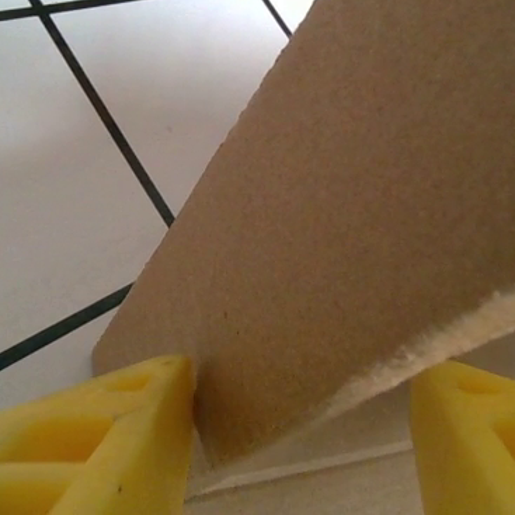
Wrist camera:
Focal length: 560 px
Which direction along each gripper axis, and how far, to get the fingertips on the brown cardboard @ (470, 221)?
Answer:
Right: 1.5 cm, up: 4.6 cm and back: 2.3 cm
